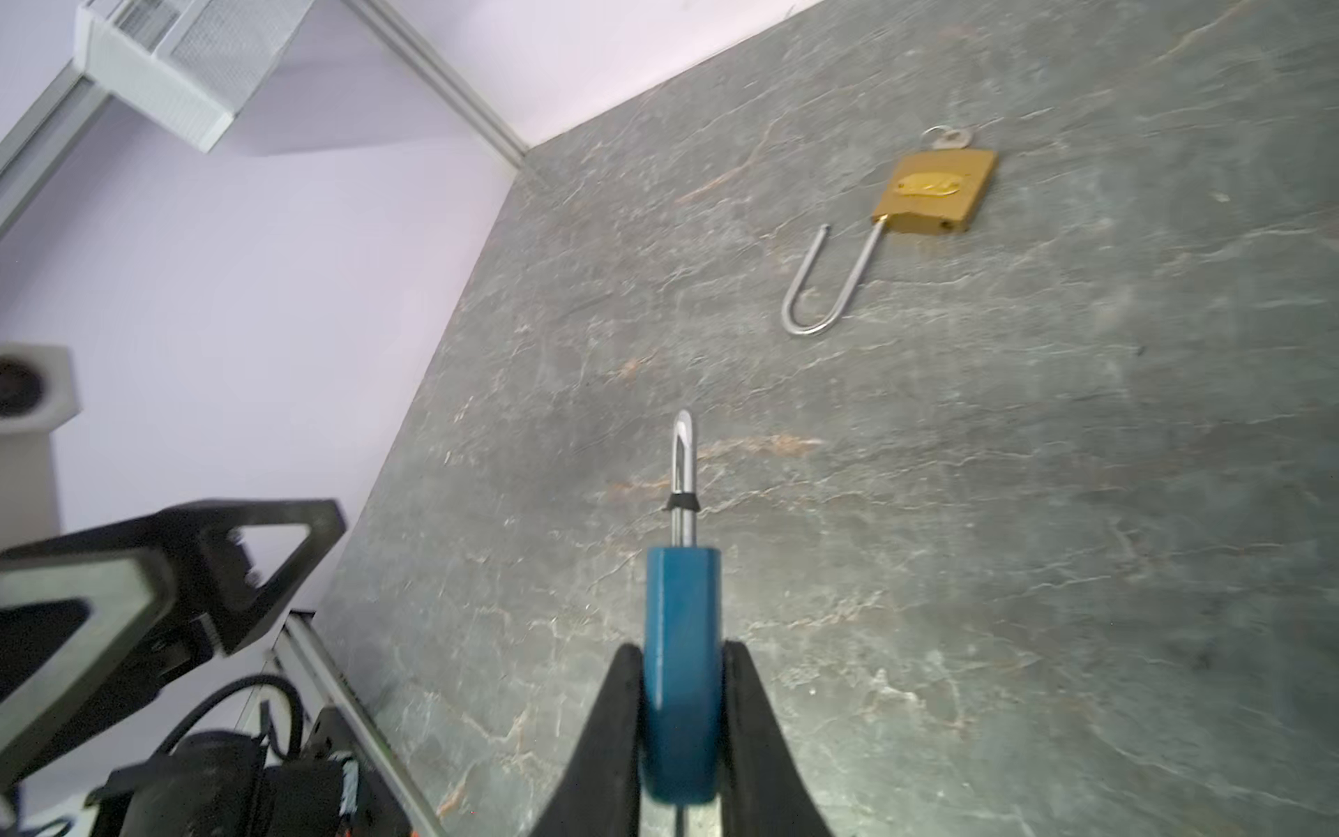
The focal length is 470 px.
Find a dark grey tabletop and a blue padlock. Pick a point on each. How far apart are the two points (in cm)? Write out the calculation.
Dark grey tabletop: pixel (1086, 508), depth ≈ 19.5 cm
Blue padlock: pixel (681, 674), depth ≈ 7.5 cm
Offset in the image plane ≈ 16.9 cm
Depth offset = 19.5 − 7.5 = 12.0 cm
Distance = √(offset in the image plane² + depth offset²) = √(16.9² + 12.0²) = 20.7 cm
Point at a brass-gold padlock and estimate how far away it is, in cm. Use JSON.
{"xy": [935, 192], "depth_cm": 27.4}
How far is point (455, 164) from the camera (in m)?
0.740
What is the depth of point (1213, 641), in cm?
16.2
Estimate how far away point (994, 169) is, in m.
0.276
